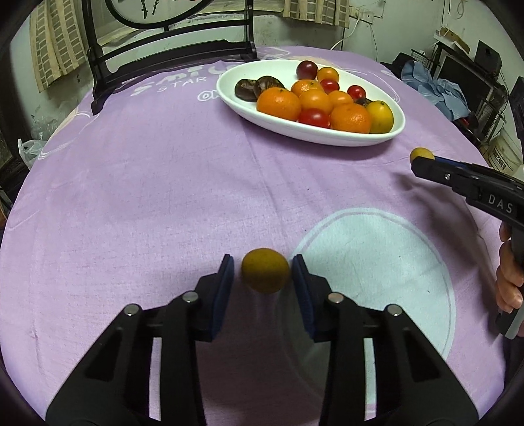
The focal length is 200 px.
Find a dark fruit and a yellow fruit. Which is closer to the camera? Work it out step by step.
Dark fruit: at (306, 70), depth ≈ 26.6 cm
Yellow fruit: at (264, 268), depth ≈ 10.6 cm
Comparison: 10.6 < 26.6
Answer: yellow fruit
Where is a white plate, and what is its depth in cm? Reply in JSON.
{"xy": [282, 70], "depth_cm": 28.8}
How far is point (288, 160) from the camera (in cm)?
17.6
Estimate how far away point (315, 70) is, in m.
0.266
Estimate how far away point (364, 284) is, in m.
0.117
